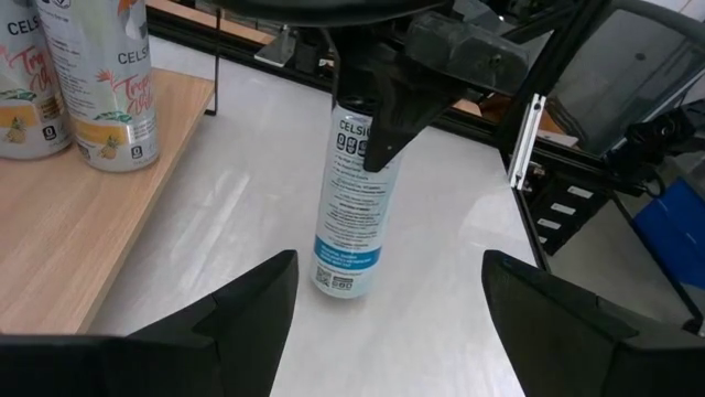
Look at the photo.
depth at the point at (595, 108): 276 centimetres
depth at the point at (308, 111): 53 centimetres
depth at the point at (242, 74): 55 centimetres
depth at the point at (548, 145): 65 centimetres
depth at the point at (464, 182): 50 centimetres
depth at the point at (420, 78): 19 centimetres
